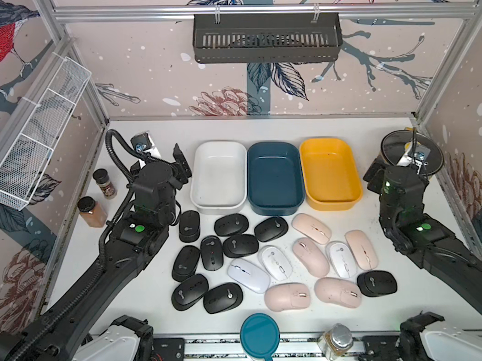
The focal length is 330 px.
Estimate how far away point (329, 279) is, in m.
0.850
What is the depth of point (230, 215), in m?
0.947
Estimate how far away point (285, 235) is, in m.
0.930
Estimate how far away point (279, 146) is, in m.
1.066
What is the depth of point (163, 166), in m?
0.603
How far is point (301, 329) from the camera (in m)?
0.789
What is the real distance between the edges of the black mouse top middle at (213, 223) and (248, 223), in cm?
9.9
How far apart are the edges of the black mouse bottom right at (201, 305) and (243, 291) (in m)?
0.108
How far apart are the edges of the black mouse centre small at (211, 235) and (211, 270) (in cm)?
8.8
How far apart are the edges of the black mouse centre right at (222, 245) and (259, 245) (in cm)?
10.1
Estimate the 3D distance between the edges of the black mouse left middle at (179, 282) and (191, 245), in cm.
9.6
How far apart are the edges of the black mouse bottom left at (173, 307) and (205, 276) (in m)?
0.101
